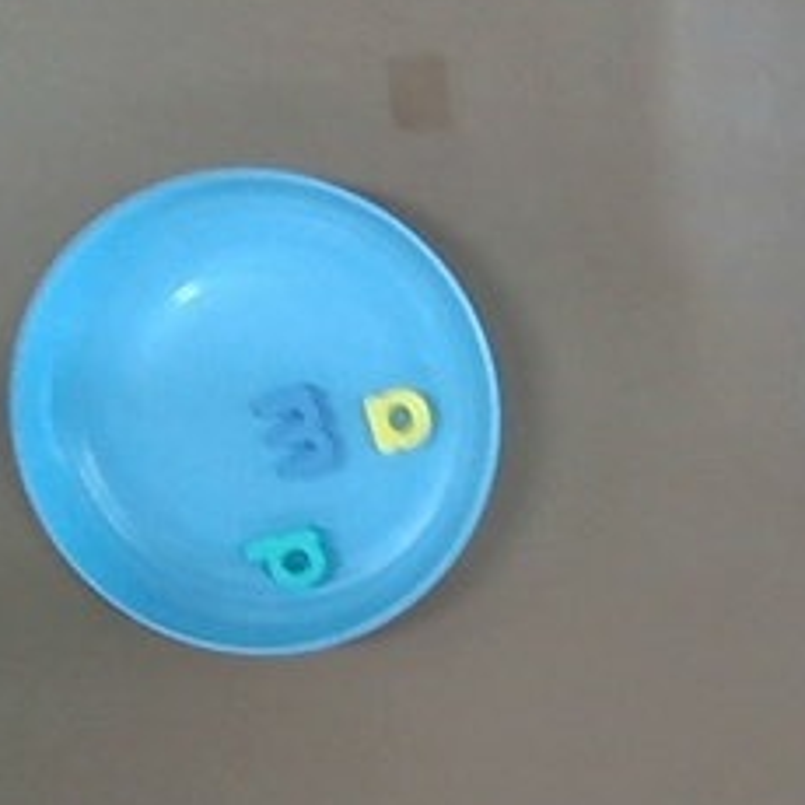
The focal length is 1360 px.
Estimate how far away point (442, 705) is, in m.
0.593
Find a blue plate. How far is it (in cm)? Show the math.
Position in the image: (253, 397)
Opposite edges: (12, 411), (498, 411)
Size in the image = 498 − 12 = 486 px
Real size ≈ 19.8 cm
Distance from the camera = focal length × real size / size in the image = 1360 × 19.8 / 486 = 55.4 cm
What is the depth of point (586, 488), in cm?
57.8
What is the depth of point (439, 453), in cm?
56.8
